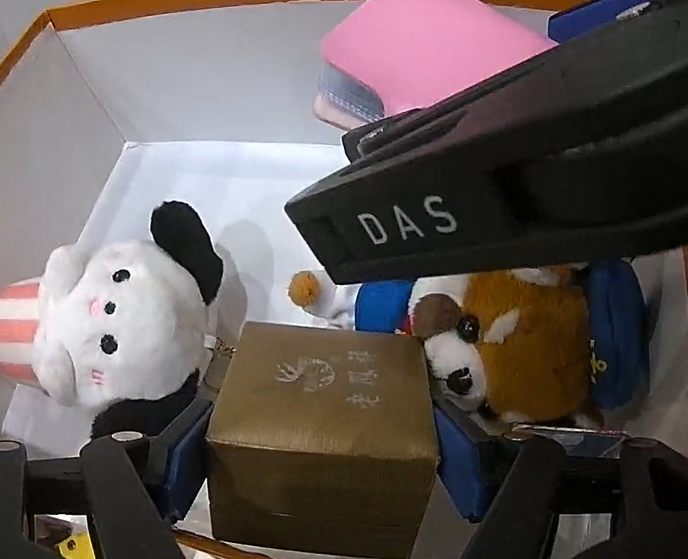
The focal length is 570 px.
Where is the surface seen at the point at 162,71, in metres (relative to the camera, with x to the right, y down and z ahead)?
(-0.095, -0.110, 0.275)

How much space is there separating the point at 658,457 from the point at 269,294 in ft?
0.68

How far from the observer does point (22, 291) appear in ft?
0.70

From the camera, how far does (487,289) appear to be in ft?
0.53

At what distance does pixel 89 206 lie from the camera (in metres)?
0.32

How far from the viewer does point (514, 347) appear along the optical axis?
0.16m

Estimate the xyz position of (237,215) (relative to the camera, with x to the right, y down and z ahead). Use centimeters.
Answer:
(-5.7, -3.4, 29.7)

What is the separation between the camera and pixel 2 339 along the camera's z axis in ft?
0.69

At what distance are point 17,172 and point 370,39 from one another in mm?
210

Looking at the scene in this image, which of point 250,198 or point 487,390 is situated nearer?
point 487,390

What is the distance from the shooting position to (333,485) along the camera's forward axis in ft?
0.41

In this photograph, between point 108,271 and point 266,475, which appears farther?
point 108,271

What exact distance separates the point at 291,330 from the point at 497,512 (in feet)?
0.30

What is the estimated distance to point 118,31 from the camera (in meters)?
0.25

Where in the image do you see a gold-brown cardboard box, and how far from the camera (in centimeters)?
[324,415], 13.2 centimeters

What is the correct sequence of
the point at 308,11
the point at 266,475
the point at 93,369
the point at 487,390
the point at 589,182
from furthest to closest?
1. the point at 308,11
2. the point at 93,369
3. the point at 487,390
4. the point at 266,475
5. the point at 589,182

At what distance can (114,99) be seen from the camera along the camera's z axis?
0.30 metres

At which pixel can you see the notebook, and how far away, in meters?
(423, 51), 0.147 meters

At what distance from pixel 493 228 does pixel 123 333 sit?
16.6 centimetres

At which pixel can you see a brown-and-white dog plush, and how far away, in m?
[522,347], 0.157 m
